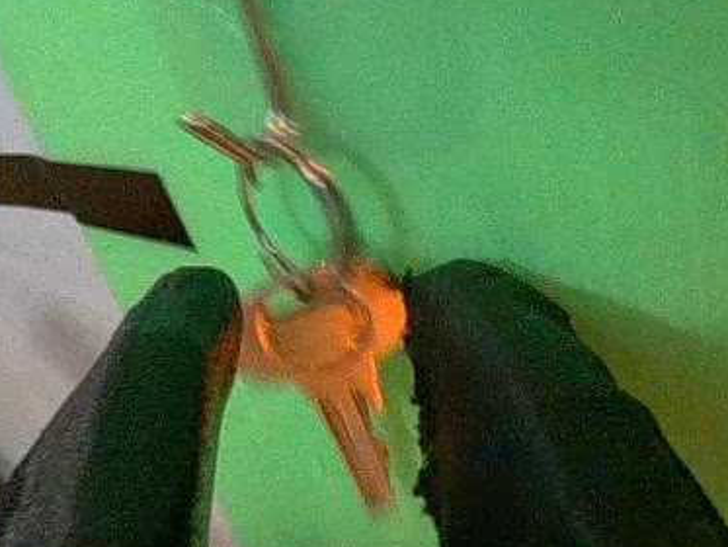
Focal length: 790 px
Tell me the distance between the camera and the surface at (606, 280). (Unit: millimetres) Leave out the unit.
85
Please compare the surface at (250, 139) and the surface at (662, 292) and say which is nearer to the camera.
surface at (662, 292)
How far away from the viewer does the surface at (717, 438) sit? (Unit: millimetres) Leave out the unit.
88
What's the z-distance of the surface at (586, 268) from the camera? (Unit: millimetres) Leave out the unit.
86
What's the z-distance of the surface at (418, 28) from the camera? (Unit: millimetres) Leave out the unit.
80
